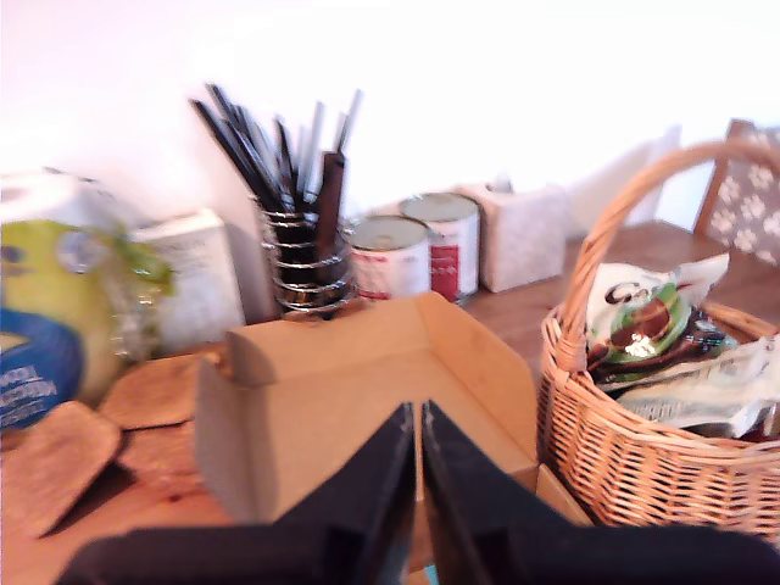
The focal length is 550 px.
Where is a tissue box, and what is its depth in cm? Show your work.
Location: (524, 224)
Opposite edges: (480, 239), (567, 216)
Span in the image = √((567 − 480)² + (239 − 216)²) = 90 px
Physical span ≈ 12.1 cm
Depth = focal length × physical span / span in the image = 550 × 12.1 / 90 = 73.9 cm
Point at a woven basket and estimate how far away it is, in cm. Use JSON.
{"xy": [640, 472], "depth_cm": 33.9}
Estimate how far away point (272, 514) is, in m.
0.358
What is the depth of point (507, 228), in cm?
70.2
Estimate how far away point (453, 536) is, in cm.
8.9
